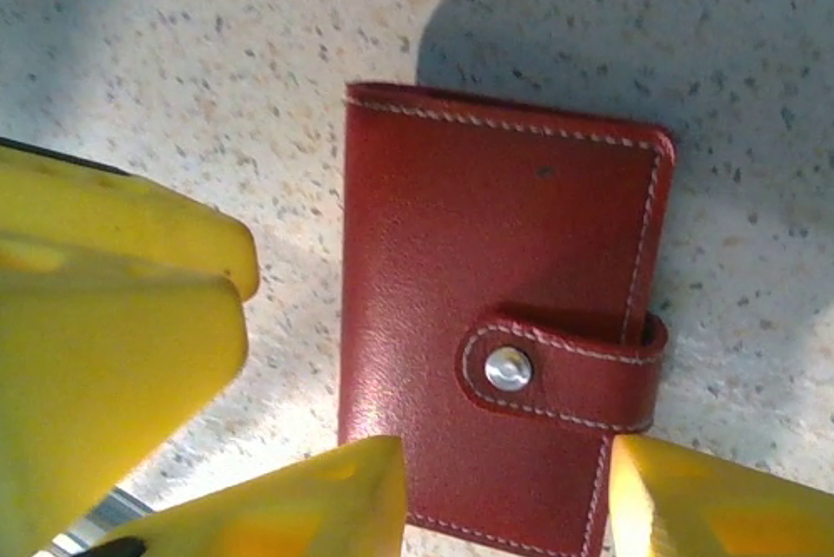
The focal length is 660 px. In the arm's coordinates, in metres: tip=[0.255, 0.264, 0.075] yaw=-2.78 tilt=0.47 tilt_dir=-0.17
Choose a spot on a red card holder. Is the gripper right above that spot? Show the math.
Red card holder: at (503, 343)
Spot straight below the gripper: (591, 354)
Offset right in the image ≈ -0.017 m
Offset up in the image ≈ 0.000 m
Image right, in the arm's axes = (cos(yaw), sin(yaw)) = (cos(-2.78), sin(-2.78)) = (-0.935, -0.354)
Image up, in the arm's axes = (-sin(yaw), cos(yaw)) = (0.354, -0.935)
Move = offset right · image right + offset up · image up = -0.017 · (-0.935, -0.354) + 0.000 · (0.354, -0.935) = (0.016, 0.006) m
Goal = tip + move = (0.255, 0.264) + (0.016, 0.006) = (0.271, 0.270) m
Distance to move = √(0.016² + 0.006²) = 0.017 m
Lined up (within 0.02 m)? 0.017 < 0.02, so yes
